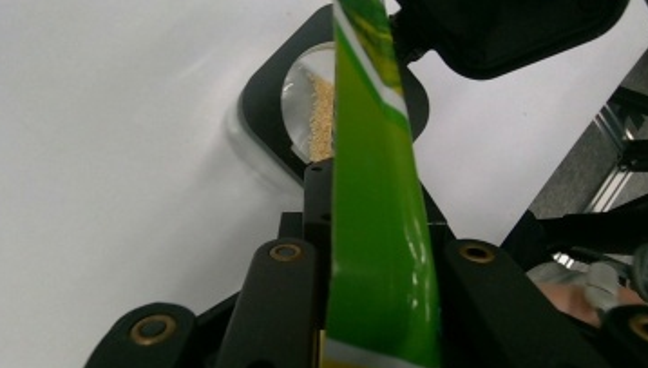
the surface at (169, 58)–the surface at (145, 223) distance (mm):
96
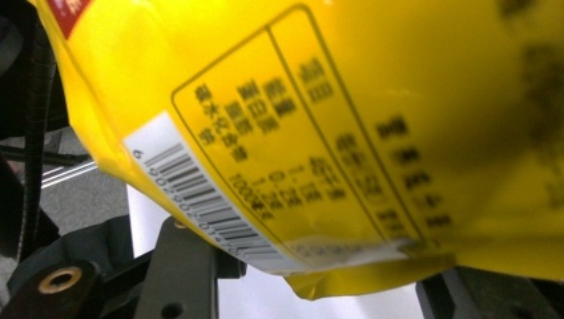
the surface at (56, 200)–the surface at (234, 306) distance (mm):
1302
